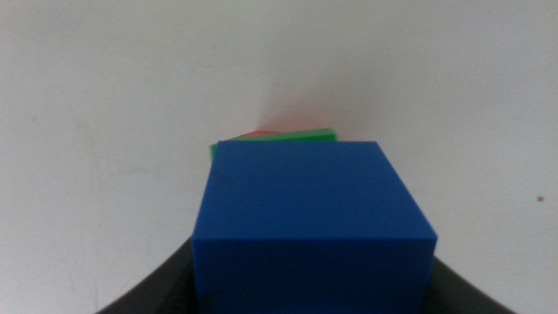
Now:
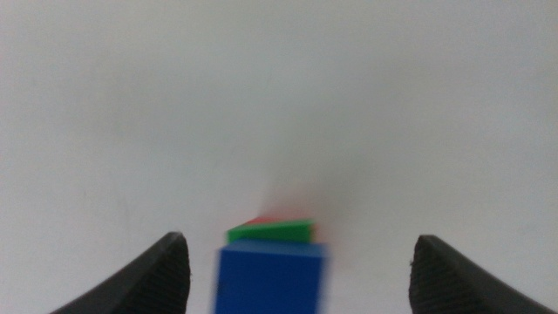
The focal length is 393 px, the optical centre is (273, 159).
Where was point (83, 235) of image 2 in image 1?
[40, 168]
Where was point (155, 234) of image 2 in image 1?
[130, 160]
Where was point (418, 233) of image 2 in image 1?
[463, 136]
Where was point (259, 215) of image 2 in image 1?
[259, 127]
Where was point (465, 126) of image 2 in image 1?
out of view
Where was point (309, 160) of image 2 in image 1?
[319, 52]
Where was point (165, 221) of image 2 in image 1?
[140, 144]
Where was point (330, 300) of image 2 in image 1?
hidden
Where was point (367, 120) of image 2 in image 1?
out of view
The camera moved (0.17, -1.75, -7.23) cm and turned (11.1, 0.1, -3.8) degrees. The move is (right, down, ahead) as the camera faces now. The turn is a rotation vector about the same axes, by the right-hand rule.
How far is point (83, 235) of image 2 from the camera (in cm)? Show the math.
In image 1: (40, 168)
Lens distortion: small
Without the rotation = (40, 168) rotated by (-11.1, -0.1, 3.8) degrees = (32, 229)
Parallax in x = 32 - 83 = -51 px
Pixels from centre = 32 - 273 = -241 px
Depth = (focal length × move right - pixels from centre × move ahead) / parallax = (393 × 0.17 - (-241) × (-7.23)) / (-51) = (66.81 - 1742.43) / (-51) = -1675.62 / (-51) = 32.9 cm
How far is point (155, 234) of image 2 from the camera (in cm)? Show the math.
In image 1: (130, 160)
Lens distortion: small
Without the rotation = (130, 160) rotated by (-11.1, -0.1, 3.8) degrees = (124, 227)
Parallax in x = 124 - 155 = -31 px
Pixels from centre = 124 - 273 = -149 px
Depth = (focal length × move right - pixels from centre × move ahead) / parallax = (393 × 0.17 - (-149) × (-7.23)) / (-31) = (66.81 - 1077.27) / (-31) = -1010.46 / (-31) = 32.6 cm
